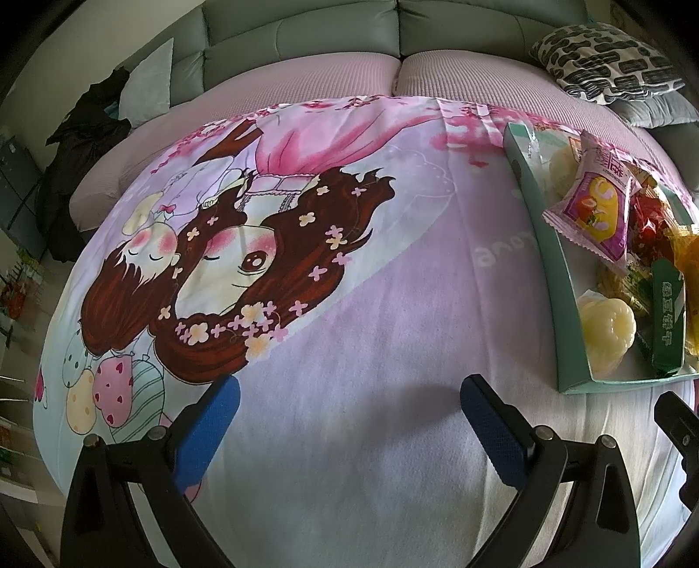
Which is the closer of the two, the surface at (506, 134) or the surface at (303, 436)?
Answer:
The surface at (303, 436).
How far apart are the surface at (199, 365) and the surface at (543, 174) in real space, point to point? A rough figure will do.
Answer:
Approx. 0.26 m.
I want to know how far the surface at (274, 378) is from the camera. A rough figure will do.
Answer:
Approx. 0.13 m.
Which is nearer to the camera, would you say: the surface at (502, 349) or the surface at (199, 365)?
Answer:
The surface at (502, 349).
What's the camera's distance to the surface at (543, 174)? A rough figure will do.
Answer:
Approx. 0.14 m.
